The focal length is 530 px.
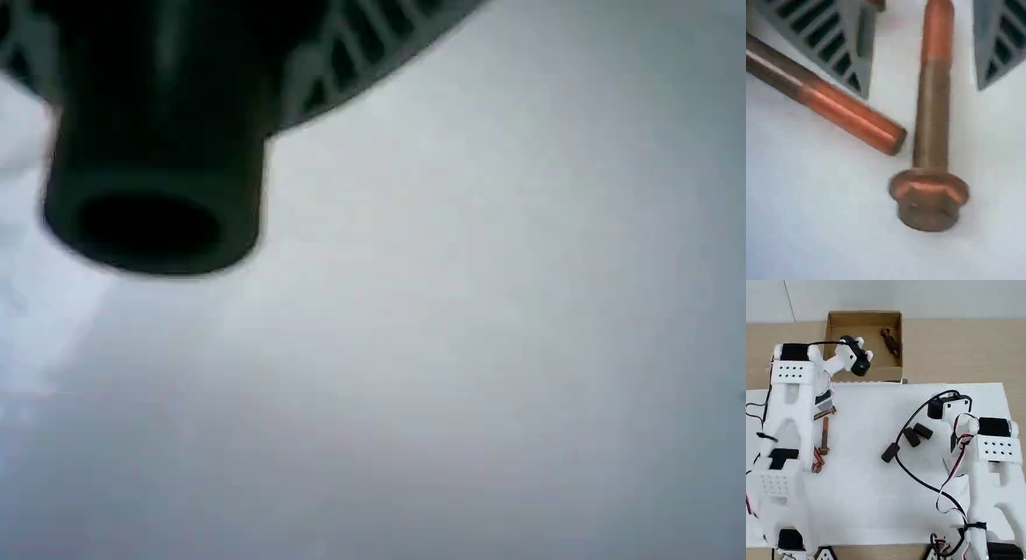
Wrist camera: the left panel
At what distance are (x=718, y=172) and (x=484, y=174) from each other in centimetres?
7.1

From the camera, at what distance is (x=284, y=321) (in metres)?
0.191

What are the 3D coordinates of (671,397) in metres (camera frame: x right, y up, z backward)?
(0.115, -0.047, -0.199)

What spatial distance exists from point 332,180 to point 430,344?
70 mm

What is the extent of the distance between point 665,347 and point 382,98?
133 millimetres

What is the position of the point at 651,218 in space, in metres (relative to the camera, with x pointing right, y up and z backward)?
(0.092, 0.017, -0.170)

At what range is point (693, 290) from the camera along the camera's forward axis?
0.592 feet

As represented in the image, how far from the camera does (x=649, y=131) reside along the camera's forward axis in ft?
0.522

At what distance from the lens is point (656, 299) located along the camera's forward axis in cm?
18.3

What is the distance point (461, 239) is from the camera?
0.176m

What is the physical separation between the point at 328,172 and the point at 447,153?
38 mm

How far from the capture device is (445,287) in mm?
183

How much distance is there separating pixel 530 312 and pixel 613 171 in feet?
0.177

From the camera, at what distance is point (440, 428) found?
8.24 inches

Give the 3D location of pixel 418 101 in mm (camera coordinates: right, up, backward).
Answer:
(16, 51, -158)

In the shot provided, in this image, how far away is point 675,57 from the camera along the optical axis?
150mm

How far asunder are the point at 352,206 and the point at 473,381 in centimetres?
8.2

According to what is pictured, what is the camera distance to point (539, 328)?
0.189m
